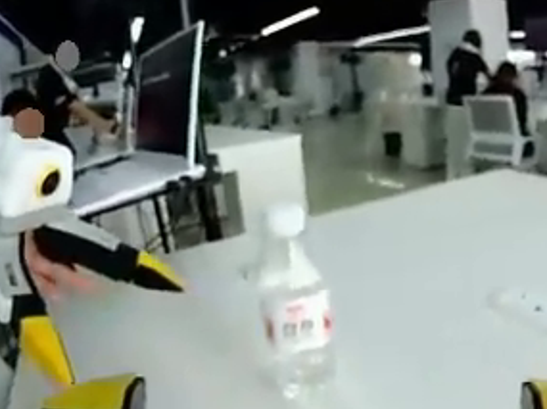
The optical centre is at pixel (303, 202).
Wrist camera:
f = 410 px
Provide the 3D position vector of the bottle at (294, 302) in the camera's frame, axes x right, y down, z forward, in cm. (-2.4, 7.3, 30.1)
